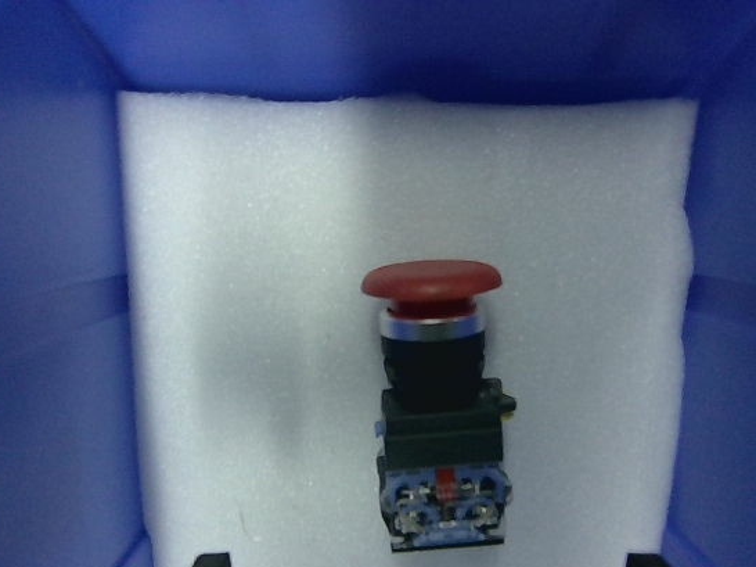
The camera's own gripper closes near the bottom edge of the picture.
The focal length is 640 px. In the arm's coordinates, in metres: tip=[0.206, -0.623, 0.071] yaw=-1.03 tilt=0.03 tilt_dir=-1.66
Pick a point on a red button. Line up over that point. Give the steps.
Red button: at (423, 290)
Spot straight below the gripper: (427, 532)
Error right in the picture ≈ -0.001 m
Error up in the picture ≈ 0.068 m
Picture right, in the arm's axes = (cos(yaw), sin(yaw)) = (cos(-1.03), sin(-1.03)) = (0.515, -0.857)
Picture up, in the arm's axes = (-sin(yaw), cos(yaw)) = (0.857, 0.515)
Move = error right × picture right + error up × picture up = -0.001 × (0.515, -0.857) + 0.068 × (0.857, 0.515) = (0.058, 0.036) m
New position = tip + move = (0.206, -0.623) + (0.058, 0.036) = (0.264, -0.587) m
Distance to move = √(0.058² + 0.036²) = 0.068 m
Lined up to begin with (within 0.02 m)? 0.068 ≥ 0.02, so no
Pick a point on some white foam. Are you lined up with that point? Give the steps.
White foam: at (265, 207)
Spot straight below the gripper: (427, 532)
Error right in the picture ≈ -0.046 m
Error up in the picture ≈ 0.092 m
Picture right, in the arm's axes = (cos(yaw), sin(yaw)) = (cos(-1.03), sin(-1.03)) = (0.515, -0.857)
Picture up, in the arm's axes = (-sin(yaw), cos(yaw)) = (0.857, 0.515)
Move = error right × picture right + error up × picture up = -0.046 × (0.515, -0.857) + 0.092 × (0.857, 0.515) = (0.055, 0.087) m
New position = tip + move = (0.206, -0.623) + (0.055, 0.087) = (0.261, -0.536) m
Distance to move = √(0.055² + 0.087²) = 0.103 m
Lined up (within 0.02 m)? 0.103 ≥ 0.02, so no
